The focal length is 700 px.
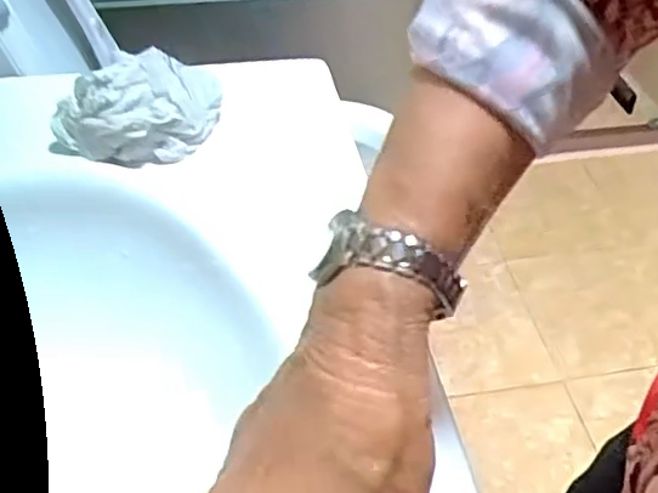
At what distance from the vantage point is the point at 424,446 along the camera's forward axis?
0.224m

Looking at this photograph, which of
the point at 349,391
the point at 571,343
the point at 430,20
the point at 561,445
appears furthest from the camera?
the point at 571,343

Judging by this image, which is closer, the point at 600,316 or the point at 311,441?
the point at 311,441

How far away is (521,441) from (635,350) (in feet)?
1.049

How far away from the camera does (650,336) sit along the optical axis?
4.420ft

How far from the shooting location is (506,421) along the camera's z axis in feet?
3.956

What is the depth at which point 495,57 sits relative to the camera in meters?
0.229

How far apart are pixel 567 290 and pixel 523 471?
44.1 cm

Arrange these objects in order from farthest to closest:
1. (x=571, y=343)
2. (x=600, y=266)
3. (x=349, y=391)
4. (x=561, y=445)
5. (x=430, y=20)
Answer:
(x=600, y=266)
(x=571, y=343)
(x=561, y=445)
(x=430, y=20)
(x=349, y=391)

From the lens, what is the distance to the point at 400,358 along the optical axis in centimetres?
21.8

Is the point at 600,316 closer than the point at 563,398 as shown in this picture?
No

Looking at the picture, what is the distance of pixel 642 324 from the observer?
1.373m

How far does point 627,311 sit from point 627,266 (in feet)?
0.501

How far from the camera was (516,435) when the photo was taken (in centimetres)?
118.8

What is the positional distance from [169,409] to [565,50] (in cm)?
29.6

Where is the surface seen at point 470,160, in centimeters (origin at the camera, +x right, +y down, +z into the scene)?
(4.7, -2.9, 23.4)

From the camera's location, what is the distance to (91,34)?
37.30 inches

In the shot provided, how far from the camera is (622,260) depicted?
60.07 inches

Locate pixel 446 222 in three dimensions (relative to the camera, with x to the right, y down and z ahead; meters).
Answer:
(0.038, -0.008, 0.228)

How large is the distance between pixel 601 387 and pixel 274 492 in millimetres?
1178

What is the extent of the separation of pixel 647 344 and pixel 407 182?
126.4 centimetres

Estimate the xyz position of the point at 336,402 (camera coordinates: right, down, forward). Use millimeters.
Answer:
(2, 48, 217)
